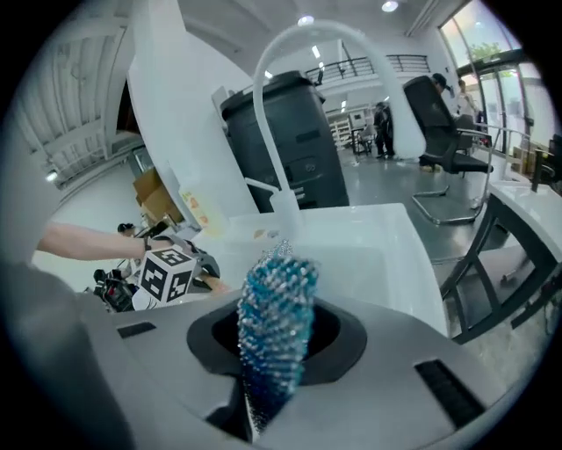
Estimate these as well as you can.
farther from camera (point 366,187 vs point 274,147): Point 366,187
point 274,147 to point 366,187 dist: 1.705 metres
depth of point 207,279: 0.305 metres
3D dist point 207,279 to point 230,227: 0.227 metres
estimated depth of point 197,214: 0.429 metres
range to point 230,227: 0.490 metres
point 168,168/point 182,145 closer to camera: Point 182,145
